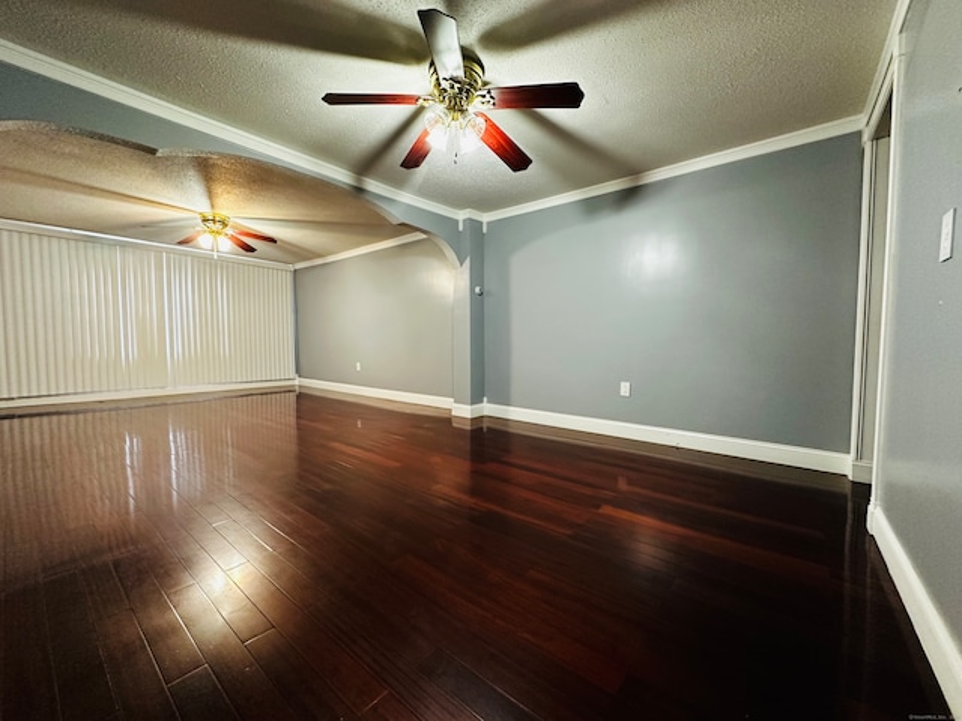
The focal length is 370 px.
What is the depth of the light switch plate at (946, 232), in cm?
106.3
